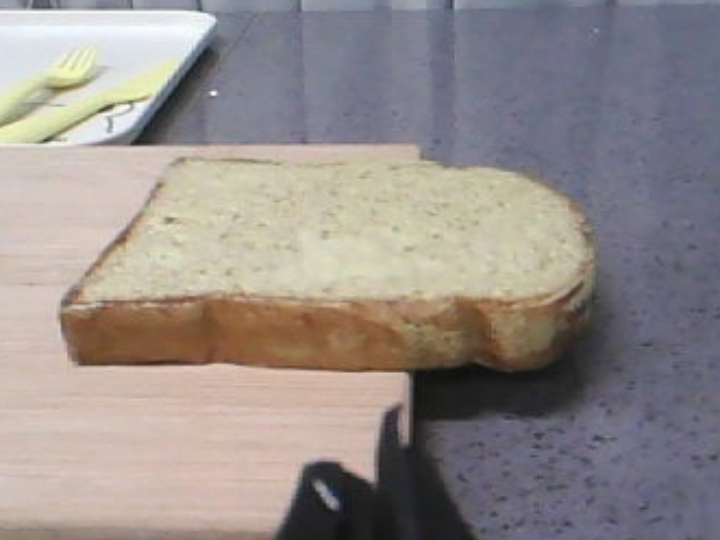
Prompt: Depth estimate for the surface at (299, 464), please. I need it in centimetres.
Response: The surface at (299, 464) appears at a camera distance of 24.5 centimetres.

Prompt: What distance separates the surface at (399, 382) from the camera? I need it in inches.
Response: The surface at (399, 382) lies at roughly 10.8 inches from the camera.

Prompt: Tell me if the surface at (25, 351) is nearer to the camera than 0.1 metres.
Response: No.

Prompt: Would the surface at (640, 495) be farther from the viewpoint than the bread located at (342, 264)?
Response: No.

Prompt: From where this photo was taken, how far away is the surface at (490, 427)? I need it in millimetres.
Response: The surface at (490, 427) is at a depth of 285 millimetres.

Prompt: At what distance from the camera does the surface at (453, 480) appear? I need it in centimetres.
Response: From the viewpoint of this photo, the surface at (453, 480) is 26.5 centimetres away.

